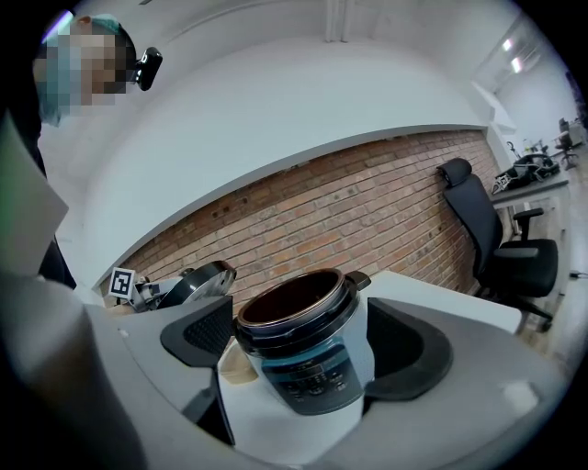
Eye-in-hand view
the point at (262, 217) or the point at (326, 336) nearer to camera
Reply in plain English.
The point at (326, 336), by the look of it.

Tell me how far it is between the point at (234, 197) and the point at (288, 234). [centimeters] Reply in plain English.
That's roughly 36.0 centimetres.

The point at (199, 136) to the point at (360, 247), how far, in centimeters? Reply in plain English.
Just about 107.4 centimetres.

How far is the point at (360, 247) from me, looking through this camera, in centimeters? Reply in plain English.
Looks like 65.9 centimetres.

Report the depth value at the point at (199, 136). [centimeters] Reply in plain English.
About 59.9 centimetres from the camera.

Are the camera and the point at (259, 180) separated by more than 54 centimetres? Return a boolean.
True

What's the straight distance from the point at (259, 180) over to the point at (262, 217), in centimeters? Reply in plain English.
It's about 20.6 centimetres.

